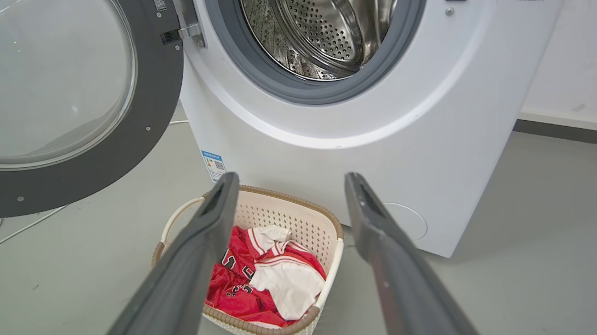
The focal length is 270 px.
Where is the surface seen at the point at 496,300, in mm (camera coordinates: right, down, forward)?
(364, 244, 501)

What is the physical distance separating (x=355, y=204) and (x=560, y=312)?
24.92 inches

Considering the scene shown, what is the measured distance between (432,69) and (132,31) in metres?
0.451

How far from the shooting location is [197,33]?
48.6 cm

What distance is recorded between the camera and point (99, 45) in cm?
38.9

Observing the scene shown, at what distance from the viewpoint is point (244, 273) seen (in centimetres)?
53.0

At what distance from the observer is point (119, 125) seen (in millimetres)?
452

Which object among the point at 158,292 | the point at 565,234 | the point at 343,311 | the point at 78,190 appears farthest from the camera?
the point at 565,234

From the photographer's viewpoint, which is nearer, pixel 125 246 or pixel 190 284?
pixel 190 284

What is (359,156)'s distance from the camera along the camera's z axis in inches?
18.68

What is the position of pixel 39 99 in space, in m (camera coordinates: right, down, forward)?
(-0.389, -0.102, 0.376)

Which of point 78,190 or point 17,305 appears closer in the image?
point 78,190

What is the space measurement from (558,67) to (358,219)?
997mm

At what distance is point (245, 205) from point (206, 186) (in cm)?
28.4

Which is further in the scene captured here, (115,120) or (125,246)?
(125,246)

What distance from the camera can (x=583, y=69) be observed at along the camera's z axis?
718 mm

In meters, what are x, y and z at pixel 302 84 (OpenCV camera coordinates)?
(0.006, -0.148, 0.479)

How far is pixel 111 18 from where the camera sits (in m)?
0.381

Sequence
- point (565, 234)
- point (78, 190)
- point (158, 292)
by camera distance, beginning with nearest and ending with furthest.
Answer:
1. point (158, 292)
2. point (78, 190)
3. point (565, 234)

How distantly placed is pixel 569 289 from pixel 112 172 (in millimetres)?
872

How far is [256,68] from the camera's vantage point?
1.606 ft

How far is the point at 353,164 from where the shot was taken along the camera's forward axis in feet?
1.616

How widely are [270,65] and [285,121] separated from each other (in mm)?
109
